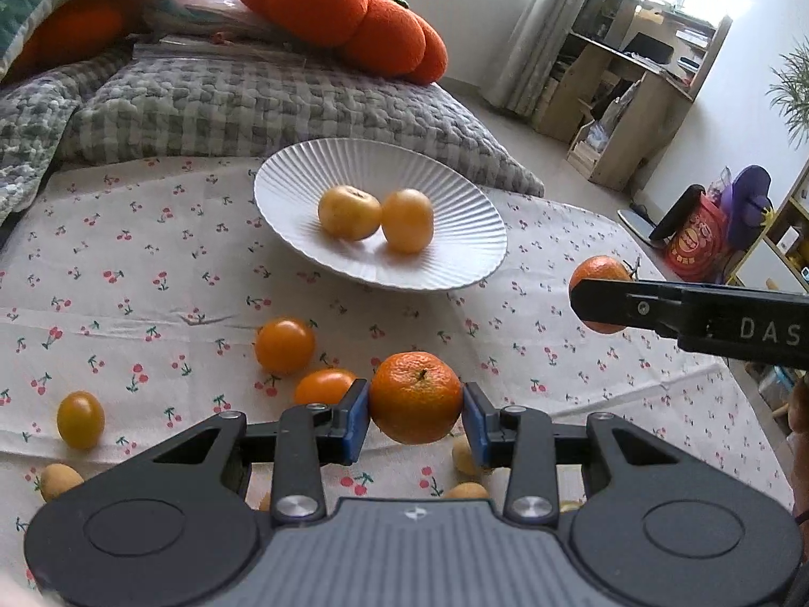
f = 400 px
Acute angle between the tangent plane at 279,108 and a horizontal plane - 36°
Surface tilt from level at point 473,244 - 30°
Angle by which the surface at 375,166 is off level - 28°
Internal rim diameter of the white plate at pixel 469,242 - 19.6 centimetres
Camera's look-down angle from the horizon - 43°
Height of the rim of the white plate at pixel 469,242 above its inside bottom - 3.4 centimetres
